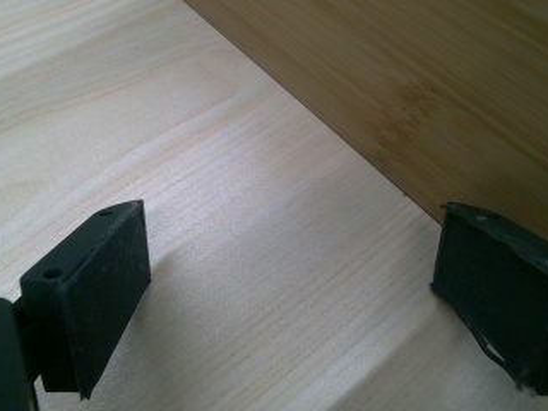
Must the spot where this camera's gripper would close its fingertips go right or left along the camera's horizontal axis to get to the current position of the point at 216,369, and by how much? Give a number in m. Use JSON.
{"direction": "left", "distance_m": 0.025}

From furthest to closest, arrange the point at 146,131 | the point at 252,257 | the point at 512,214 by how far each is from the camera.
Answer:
the point at 146,131, the point at 252,257, the point at 512,214

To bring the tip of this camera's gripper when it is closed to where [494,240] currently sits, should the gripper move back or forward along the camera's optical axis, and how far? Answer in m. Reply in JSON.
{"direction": "back", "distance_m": 0.030}

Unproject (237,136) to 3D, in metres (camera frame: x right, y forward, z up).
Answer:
(-0.017, 0.166, 0.031)

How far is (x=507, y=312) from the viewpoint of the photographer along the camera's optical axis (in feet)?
0.268

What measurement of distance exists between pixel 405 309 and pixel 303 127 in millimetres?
88

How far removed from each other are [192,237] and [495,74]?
0.111 meters

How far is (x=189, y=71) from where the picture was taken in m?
0.183

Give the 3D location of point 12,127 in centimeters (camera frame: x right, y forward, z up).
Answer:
(-11.8, 16.3, 3.5)

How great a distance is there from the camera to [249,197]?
152 millimetres

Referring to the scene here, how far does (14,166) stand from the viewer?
153mm

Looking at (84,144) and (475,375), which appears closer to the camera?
(475,375)

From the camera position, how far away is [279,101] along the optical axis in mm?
176

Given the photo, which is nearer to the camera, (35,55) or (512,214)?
(512,214)

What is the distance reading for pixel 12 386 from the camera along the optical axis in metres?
0.046

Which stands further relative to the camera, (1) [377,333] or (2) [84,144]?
(2) [84,144]

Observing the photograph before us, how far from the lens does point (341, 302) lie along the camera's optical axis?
0.440 feet

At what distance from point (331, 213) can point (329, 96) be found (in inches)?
1.98

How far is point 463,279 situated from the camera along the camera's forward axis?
0.096 meters

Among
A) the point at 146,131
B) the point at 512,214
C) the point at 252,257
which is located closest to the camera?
the point at 512,214

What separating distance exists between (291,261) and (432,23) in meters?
0.089

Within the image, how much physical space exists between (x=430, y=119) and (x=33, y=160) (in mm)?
159

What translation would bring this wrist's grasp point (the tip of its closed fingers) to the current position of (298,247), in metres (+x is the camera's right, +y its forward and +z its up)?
(0.003, 0.029, -0.009)

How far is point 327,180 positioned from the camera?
0.516ft

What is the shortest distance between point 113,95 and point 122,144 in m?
0.031

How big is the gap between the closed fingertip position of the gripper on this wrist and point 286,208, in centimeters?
3.7

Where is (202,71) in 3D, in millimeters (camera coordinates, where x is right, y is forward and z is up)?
(-36, 184, 67)
